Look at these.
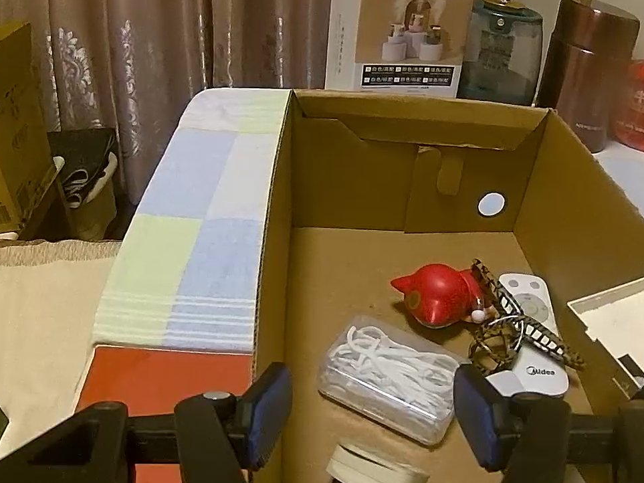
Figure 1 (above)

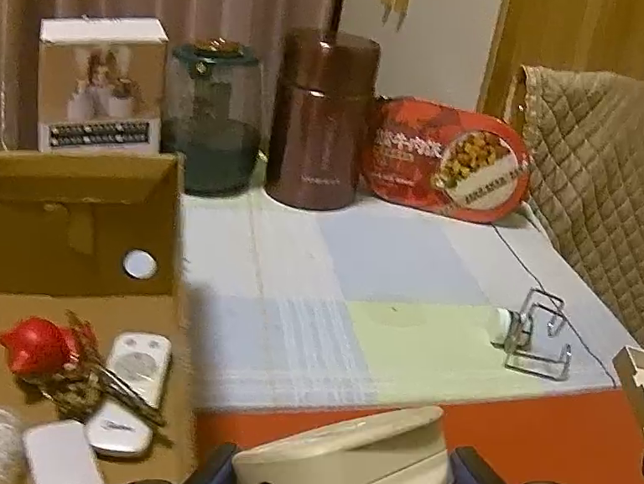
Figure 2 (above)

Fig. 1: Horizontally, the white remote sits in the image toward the right.
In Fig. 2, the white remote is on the left.
